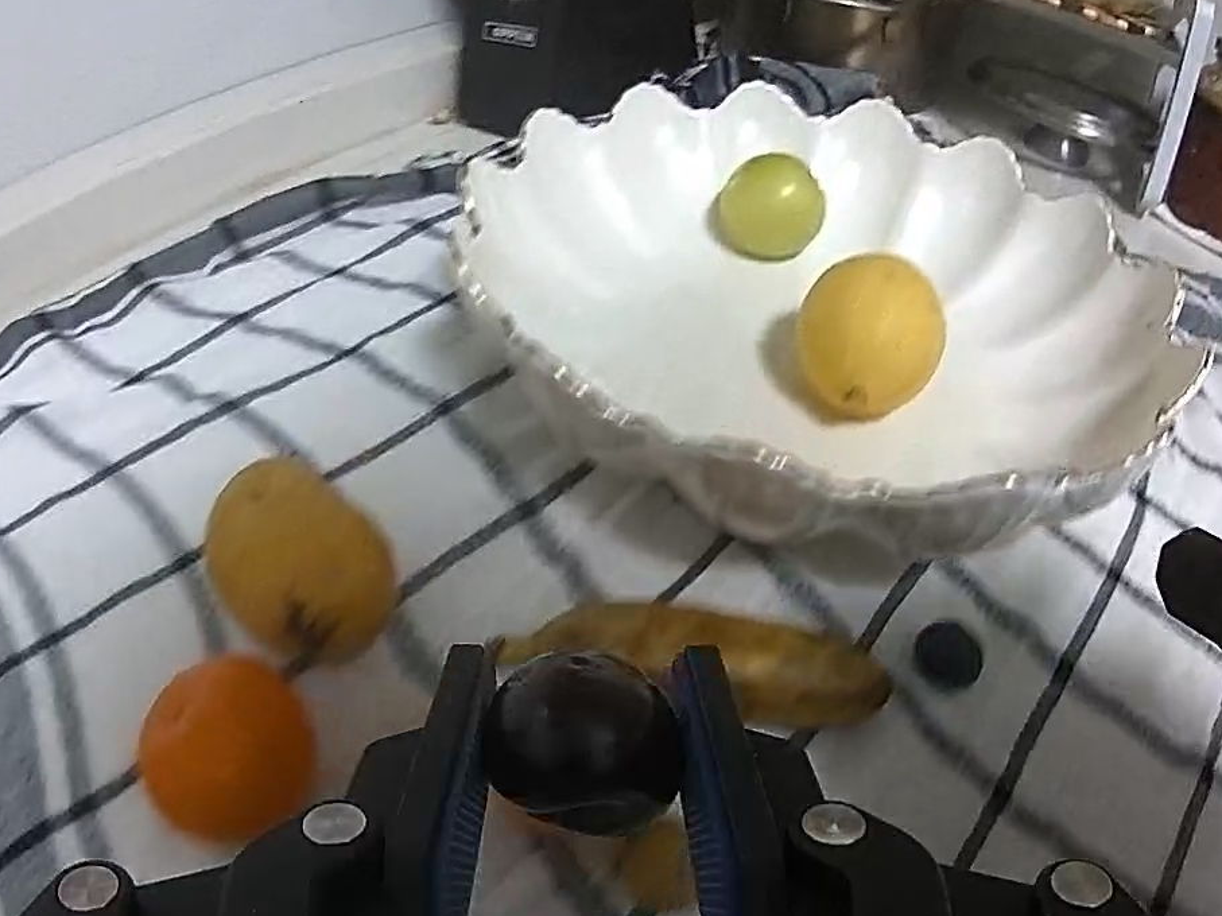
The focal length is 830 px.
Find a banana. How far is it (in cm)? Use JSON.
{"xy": [768, 649], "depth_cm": 20.1}
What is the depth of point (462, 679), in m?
0.107
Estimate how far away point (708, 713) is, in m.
0.097
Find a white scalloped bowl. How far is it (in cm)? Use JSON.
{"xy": [1065, 245], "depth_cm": 32.4}
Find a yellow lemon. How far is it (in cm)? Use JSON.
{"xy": [869, 342], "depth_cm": 26.3}
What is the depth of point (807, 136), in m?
0.386
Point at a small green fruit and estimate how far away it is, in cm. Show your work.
Location: (771, 205)
Opposite edges: (732, 173), (806, 247)
Apparent size = sqrt((806 - 732)**2 + (247 - 173)**2) = 105 px
Actual size ~ 4.8 cm
Depth = focal length * actual size / apparent size = 830 * 4.8 / 105 = 37.9 cm
